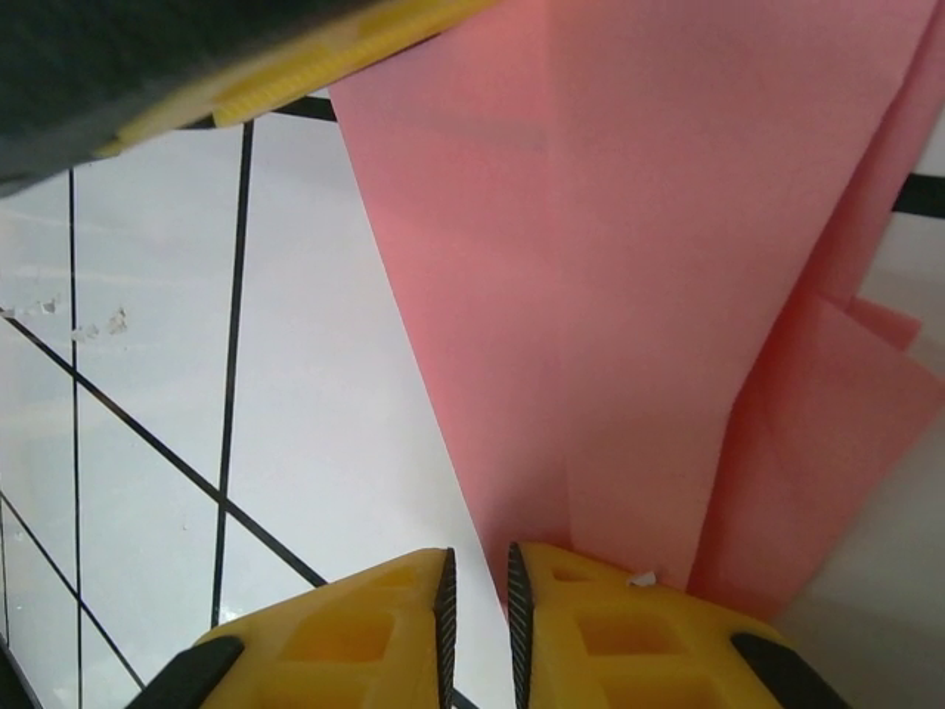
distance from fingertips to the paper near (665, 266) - 2 inches
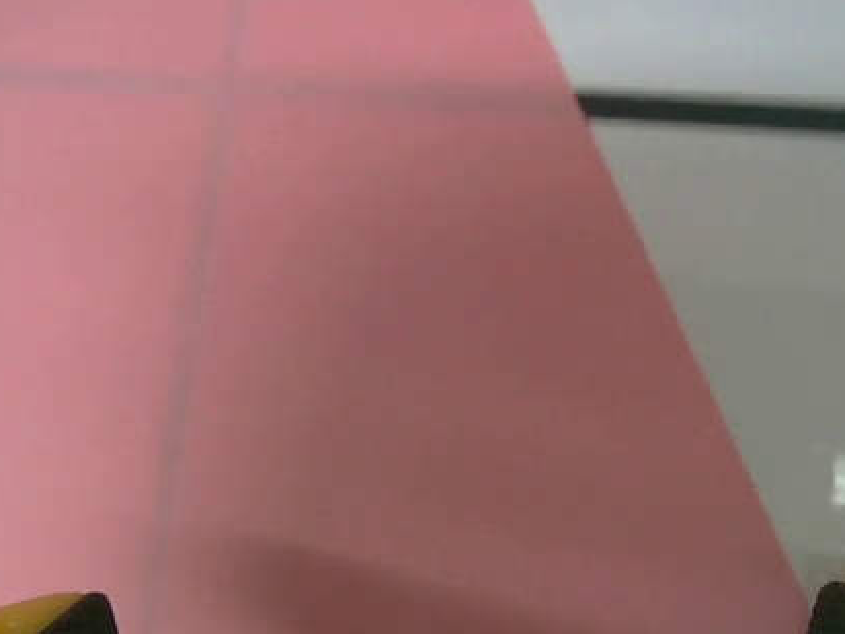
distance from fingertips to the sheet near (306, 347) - 2 inches
